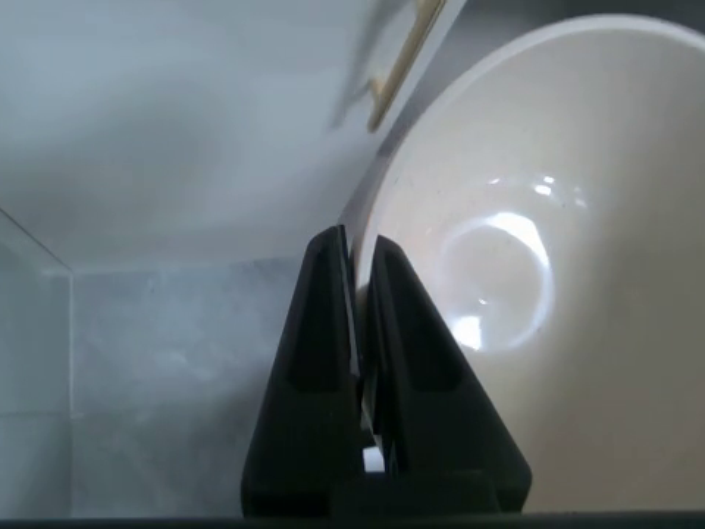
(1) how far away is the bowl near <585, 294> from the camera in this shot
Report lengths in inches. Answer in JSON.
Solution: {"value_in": 6.9}
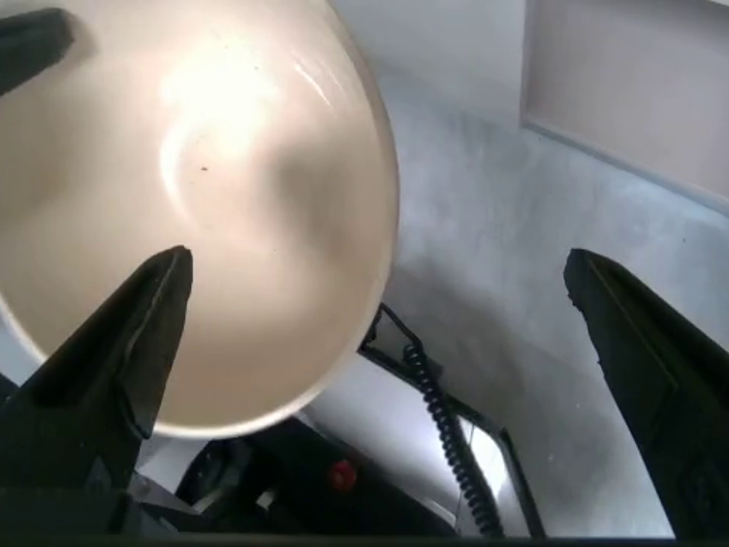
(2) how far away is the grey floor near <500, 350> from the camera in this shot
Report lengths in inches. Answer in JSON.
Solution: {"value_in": 27.6}
